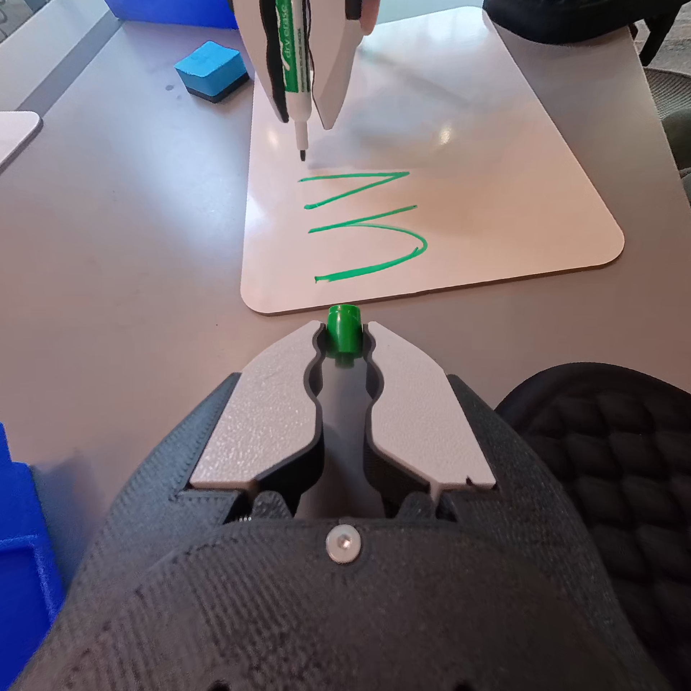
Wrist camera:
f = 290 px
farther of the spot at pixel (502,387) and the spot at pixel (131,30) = the spot at pixel (131,30)
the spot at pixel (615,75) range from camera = 23 centimetres
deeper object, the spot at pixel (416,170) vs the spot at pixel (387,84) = the spot at pixel (387,84)
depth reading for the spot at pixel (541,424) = 12 centimetres
